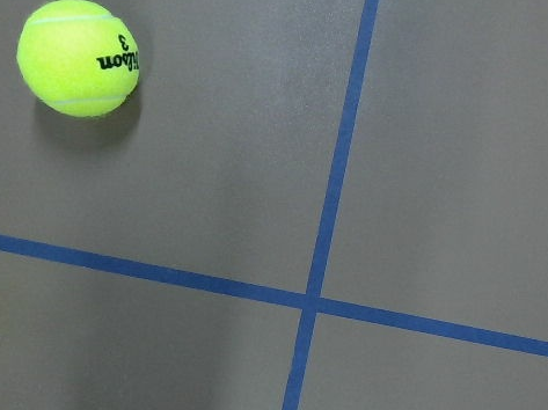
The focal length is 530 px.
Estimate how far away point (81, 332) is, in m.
0.343
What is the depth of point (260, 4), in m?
0.379
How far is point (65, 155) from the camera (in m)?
0.355
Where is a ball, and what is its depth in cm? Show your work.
Position in the image: (78, 52)
Edges: (42, 99), (111, 15)
Span in the image = √((111 - 42)² + (99 - 15)²) = 109 px
Physical span ≈ 6.4 cm
Depth = focal length · physical span / span in the image = 530 · 6.4 / 109 = 31.1 cm
